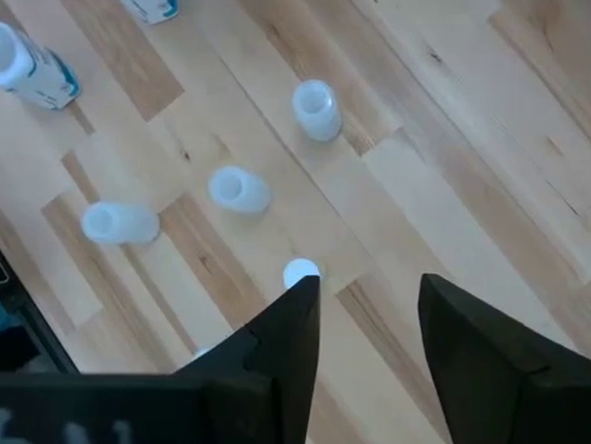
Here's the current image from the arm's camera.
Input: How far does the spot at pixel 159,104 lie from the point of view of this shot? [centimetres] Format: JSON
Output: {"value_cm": 38.8}
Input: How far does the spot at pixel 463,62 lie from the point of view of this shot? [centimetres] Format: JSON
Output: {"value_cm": 33.6}
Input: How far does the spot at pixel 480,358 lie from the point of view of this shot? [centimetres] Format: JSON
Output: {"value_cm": 6.7}
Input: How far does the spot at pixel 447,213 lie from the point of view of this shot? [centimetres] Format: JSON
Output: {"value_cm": 33.3}
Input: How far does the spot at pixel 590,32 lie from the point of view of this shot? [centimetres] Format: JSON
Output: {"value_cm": 31.7}
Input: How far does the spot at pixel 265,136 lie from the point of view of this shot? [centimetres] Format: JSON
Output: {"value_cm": 36.7}
